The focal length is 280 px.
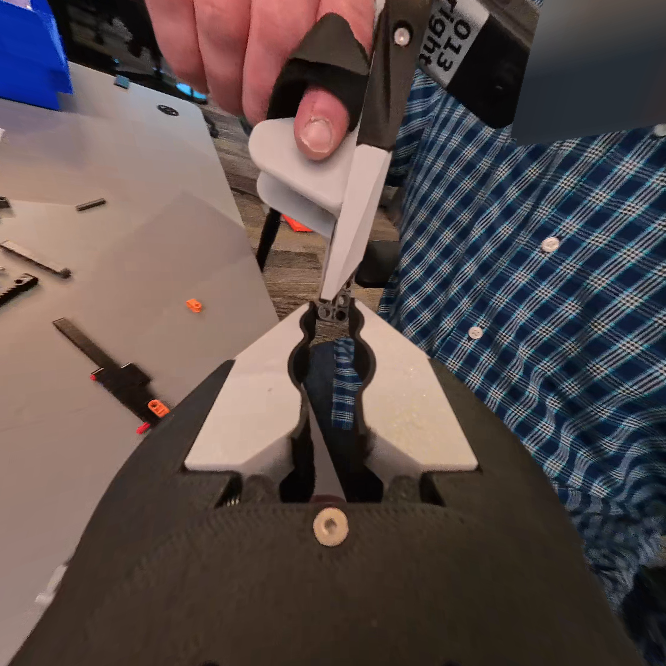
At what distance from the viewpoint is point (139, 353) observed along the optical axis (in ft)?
0.797

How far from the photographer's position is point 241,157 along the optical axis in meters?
2.051

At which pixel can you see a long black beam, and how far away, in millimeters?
(108, 367), 221 millimeters

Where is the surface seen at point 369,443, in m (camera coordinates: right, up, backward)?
(0.009, -0.027, -0.069)

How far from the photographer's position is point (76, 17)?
2115mm

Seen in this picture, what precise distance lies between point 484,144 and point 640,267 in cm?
15.6

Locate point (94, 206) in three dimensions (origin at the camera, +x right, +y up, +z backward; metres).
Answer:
(-0.270, 0.143, -0.316)

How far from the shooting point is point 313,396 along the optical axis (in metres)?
0.324

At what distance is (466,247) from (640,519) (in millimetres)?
258

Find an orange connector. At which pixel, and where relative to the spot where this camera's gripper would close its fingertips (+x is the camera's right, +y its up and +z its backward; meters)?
(194, 305), offset (-0.143, 0.013, -0.135)

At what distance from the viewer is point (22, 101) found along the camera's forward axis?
36.4 cm

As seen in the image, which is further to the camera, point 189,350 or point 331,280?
point 189,350

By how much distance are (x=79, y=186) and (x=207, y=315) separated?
225 mm

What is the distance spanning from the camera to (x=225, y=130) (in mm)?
2224

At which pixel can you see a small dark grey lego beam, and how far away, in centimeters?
[335,310], 13.5 centimeters

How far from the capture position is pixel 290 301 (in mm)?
1359

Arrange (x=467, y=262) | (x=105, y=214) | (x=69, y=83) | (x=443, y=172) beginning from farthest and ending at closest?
(x=69, y=83), (x=105, y=214), (x=443, y=172), (x=467, y=262)

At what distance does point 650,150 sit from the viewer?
6.37 inches

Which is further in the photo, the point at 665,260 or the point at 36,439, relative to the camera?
the point at 36,439

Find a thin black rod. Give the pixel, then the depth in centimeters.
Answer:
(90, 204), 31.0 centimeters

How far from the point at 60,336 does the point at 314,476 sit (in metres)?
0.237

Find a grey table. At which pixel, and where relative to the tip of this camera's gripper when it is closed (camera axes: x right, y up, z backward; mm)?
(151, 223), offset (-220, 117, -186)
